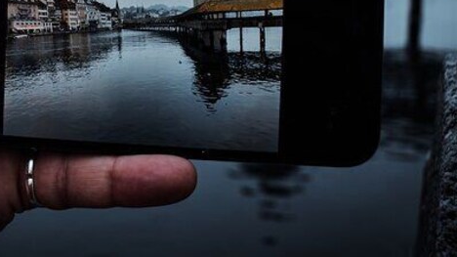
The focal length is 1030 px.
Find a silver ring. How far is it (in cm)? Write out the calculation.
Pixel: (30, 184)
Endpoints: (28, 158), (33, 208)
Span in pixels = sqrt((33 - 28)**2 + (208 - 158)**2) = 50 px
Real span ~ 1.7 cm
Distance from the camera = focal length * real span / span in pixels = 1030 * 1.7 / 50 = 35.0 cm
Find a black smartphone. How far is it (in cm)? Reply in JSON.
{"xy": [158, 41], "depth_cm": 33.4}
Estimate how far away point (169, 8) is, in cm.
33.6
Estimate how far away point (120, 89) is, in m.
0.34
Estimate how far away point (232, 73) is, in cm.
33.0
